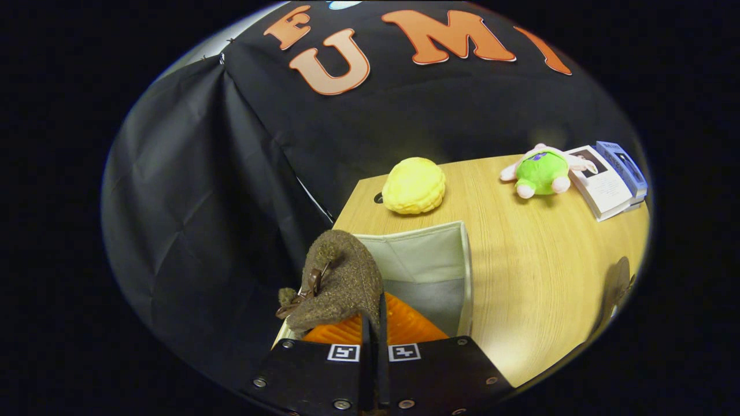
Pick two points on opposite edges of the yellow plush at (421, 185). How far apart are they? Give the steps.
True span ≈ 14.6 cm
Edges: (384, 185), (445, 185)
Span in pixels = 445 − 384 = 61 px
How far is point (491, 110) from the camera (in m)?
0.425
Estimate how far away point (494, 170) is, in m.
0.469
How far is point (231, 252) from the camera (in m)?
0.525
